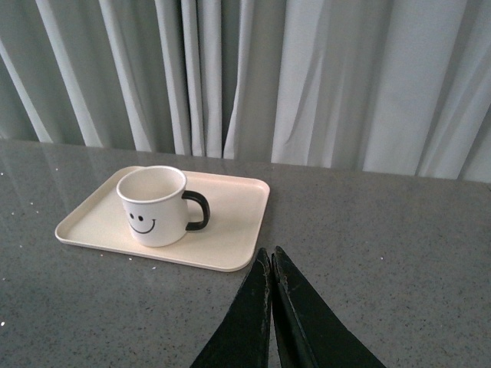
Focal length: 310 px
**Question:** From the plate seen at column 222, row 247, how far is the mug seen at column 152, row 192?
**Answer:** 14.2cm

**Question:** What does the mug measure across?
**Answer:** 9.7cm

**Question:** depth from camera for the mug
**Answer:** 47.7cm

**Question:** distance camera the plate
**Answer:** 44.4cm

